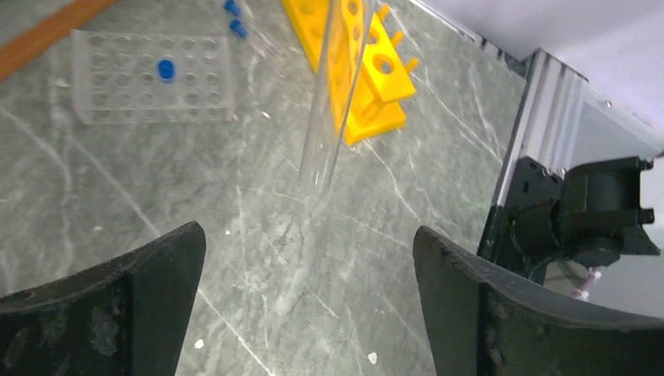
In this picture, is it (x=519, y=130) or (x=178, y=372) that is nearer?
(x=178, y=372)

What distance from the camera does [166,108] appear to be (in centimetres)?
33.2

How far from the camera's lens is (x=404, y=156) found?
435 mm

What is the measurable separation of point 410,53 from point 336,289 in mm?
309

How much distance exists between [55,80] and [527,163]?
20.65 inches

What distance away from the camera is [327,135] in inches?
15.94

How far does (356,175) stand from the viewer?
0.409m

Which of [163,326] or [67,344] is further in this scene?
[163,326]

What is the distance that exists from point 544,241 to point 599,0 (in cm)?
32.2

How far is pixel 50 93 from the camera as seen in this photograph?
0.333 meters

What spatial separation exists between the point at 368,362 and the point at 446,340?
274 mm

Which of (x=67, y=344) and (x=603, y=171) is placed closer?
(x=67, y=344)

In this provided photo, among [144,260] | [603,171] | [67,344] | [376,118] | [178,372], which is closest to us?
[67,344]

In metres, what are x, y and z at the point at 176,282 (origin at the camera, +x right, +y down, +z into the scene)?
(-0.050, 0.030, 0.118)

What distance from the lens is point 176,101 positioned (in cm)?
34.0

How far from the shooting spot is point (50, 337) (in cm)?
6.4

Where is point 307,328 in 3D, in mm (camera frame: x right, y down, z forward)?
(-22, 130, 348)

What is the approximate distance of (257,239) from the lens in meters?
0.356

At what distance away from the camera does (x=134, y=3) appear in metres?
0.382

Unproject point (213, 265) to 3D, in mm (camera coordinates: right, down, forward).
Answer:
(-107, 70, 337)

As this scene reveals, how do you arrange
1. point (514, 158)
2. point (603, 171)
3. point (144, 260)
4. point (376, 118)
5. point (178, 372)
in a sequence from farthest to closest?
point (514, 158) > point (376, 118) > point (603, 171) > point (178, 372) > point (144, 260)

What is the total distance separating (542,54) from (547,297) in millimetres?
590

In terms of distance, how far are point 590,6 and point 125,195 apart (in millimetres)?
588
